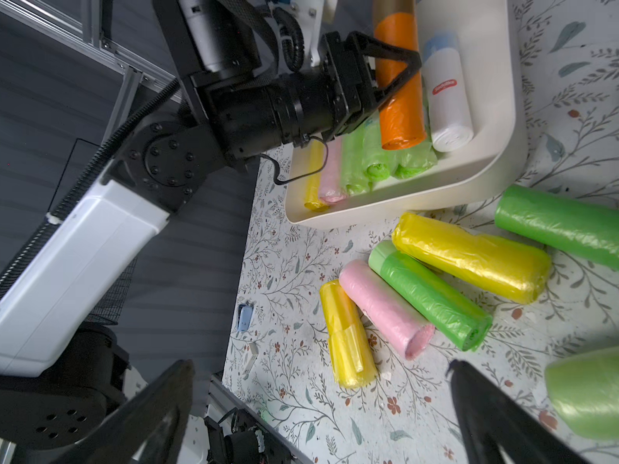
Operator: When the pink roll seen at (406, 329) is moved to the green roll seen at (587, 226), does it go right or left in the photo?
Robot: right
Operator: Picture-wise, is the green roll seen at (587, 226) up or down from the pink roll seen at (406, 329)?
Robot: up
Operator: Would the gripper's fingertips stop short of the green roll seen at (587, 226) on a forward move of 200 millimetres? (yes/no)
Robot: no
